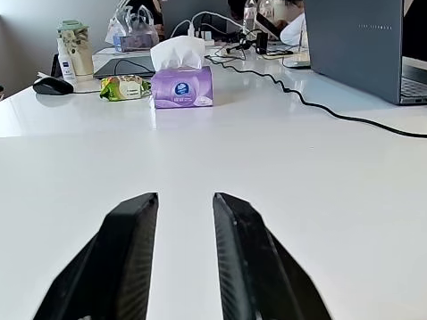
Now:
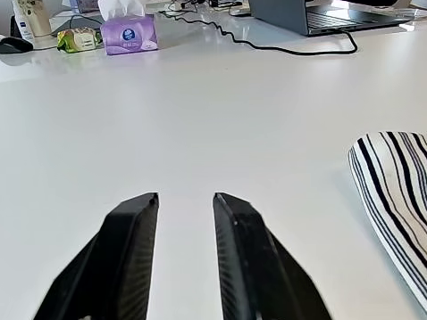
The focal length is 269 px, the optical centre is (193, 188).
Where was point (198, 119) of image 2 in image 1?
[298, 241]
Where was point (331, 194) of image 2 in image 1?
out of view
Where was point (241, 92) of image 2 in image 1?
[347, 192]
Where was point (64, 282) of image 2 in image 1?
on the gripper
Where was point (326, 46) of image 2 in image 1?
out of view
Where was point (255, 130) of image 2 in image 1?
[405, 284]
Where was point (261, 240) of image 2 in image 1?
on the gripper
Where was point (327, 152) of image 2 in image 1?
out of view
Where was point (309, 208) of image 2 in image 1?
out of view
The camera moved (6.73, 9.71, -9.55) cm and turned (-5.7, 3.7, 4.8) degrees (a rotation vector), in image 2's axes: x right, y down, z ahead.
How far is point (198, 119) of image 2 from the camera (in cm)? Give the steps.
Same point in image 1: (298, 241)
Lens distortion: small
Corrected for the turn = (298, 241) rotated by (5.7, -3.7, -4.8) degrees = (280, 205)
Parallax in y = 205 − 119 = 86 px
Pixels from centre = 205 − 188 = 17 px
Depth = (focal length × move down − pixels from centre × move ahead) / parallax = (269 × 9.71 − 17 × (-9.55)) / 86 = (2611.99 − (-162.35)) / 86 = 2774.34 / 86 = 32.3 cm
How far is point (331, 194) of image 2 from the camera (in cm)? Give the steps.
Same point in image 1: out of view, so can't triangulate
Depth by eye ≈ 20.3 cm
